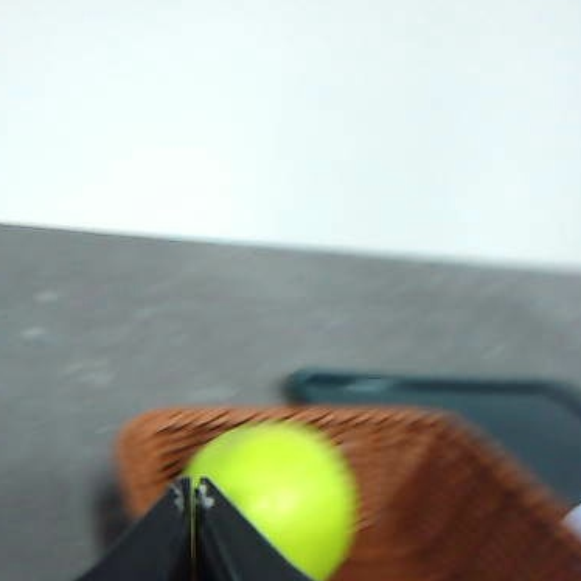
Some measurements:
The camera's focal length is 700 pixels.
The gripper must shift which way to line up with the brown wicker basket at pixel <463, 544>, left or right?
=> right
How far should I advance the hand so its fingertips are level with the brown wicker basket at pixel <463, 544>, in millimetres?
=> 179 mm
